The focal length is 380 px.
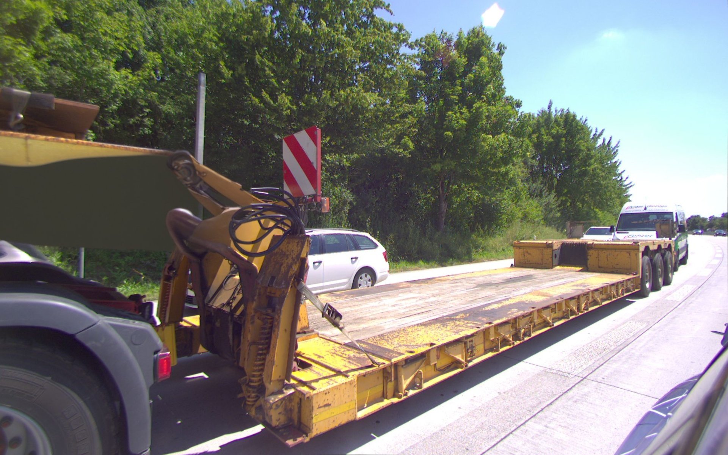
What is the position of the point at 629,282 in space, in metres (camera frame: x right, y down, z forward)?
(5.04, 1.06, 7.02)

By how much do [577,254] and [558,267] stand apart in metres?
0.75

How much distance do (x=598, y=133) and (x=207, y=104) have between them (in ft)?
152

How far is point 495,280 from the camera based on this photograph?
21.7 ft

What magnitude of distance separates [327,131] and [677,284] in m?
11.4

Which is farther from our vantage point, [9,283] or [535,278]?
[535,278]

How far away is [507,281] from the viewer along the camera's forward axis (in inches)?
257

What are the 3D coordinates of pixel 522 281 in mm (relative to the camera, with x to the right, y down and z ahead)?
(2808, 970, 6482)

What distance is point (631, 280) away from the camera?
7.19 m

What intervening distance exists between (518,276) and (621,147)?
132 feet

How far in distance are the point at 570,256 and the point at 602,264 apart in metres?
0.94

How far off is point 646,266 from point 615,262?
60 centimetres

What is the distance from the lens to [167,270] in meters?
3.95

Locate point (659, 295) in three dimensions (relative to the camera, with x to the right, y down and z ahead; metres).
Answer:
(6.51, 1.52, 8.15)

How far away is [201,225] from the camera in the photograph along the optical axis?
2169mm

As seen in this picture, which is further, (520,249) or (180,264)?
(520,249)

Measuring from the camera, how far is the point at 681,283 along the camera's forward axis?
32.6 feet

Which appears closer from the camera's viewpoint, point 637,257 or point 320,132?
point 320,132

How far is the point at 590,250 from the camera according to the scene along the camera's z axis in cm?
855

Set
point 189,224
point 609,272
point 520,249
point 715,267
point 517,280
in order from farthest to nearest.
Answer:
point 715,267 > point 520,249 > point 609,272 > point 517,280 > point 189,224

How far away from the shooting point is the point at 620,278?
683 cm

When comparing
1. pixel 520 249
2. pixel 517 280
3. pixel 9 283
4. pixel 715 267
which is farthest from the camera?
pixel 715 267

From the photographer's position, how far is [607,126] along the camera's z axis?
1561 inches
